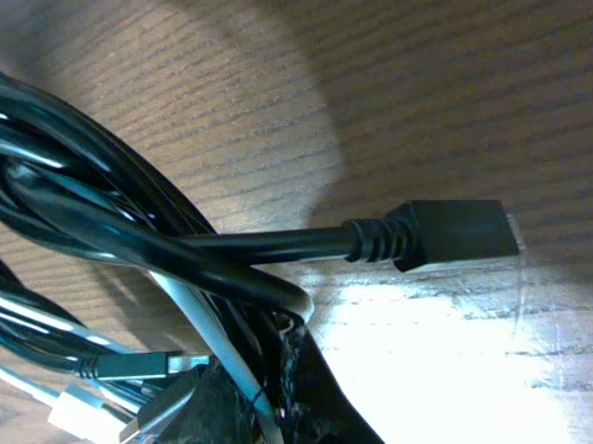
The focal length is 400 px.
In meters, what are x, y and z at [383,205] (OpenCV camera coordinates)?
(0.023, -0.004, 0.110)

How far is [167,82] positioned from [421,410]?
0.125m

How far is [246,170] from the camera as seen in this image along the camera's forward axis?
0.120 metres

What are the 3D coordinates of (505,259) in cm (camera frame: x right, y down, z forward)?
(5.1, 0.9, 10.4)

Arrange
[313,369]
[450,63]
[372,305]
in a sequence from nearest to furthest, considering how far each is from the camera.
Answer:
[313,369]
[450,63]
[372,305]

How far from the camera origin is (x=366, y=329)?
121mm

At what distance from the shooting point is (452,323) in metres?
0.112

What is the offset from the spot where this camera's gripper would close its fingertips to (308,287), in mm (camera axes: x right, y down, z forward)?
(13, -14, 28)

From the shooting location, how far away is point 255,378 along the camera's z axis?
0.076 m

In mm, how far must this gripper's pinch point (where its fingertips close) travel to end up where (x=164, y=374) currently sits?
32

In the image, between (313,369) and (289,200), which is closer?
(313,369)

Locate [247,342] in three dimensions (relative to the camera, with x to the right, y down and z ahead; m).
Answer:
(-0.010, 0.025, 0.081)

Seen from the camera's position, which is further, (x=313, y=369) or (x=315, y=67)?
(x=315, y=67)

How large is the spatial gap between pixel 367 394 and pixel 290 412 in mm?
65

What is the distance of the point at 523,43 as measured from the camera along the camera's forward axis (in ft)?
0.303

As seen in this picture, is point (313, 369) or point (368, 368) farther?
point (368, 368)

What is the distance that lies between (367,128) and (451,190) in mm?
26

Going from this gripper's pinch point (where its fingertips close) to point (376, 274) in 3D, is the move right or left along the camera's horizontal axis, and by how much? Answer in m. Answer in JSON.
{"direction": "right", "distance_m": 0.032}

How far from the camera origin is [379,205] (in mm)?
111

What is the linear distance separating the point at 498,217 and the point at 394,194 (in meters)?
0.025

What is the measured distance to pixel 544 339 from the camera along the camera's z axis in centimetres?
10.6

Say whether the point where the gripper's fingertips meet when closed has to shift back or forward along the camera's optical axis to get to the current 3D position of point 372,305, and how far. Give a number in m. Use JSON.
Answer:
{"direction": "forward", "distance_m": 0.024}

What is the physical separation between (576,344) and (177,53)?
13.3cm

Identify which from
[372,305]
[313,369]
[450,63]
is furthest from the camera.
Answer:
[372,305]

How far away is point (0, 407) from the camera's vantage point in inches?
7.79

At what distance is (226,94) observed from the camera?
0.116 metres

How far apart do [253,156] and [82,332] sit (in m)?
0.080
